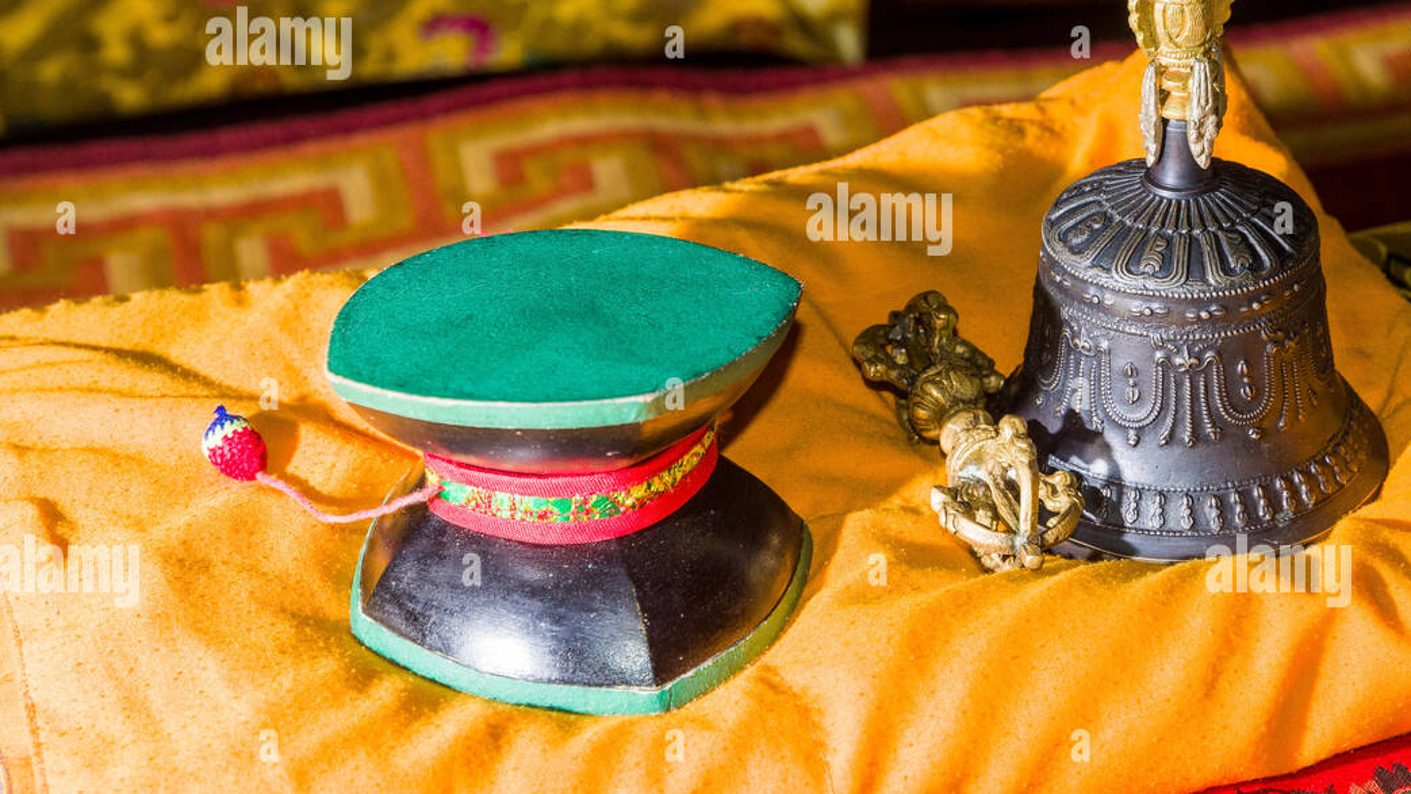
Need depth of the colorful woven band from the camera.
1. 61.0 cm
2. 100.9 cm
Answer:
1. 61.0 cm
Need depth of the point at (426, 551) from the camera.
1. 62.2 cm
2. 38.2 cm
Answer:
1. 62.2 cm
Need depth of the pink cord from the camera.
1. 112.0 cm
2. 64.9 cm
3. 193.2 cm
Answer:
2. 64.9 cm
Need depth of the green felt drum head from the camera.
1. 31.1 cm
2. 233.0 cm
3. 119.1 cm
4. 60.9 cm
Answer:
4. 60.9 cm
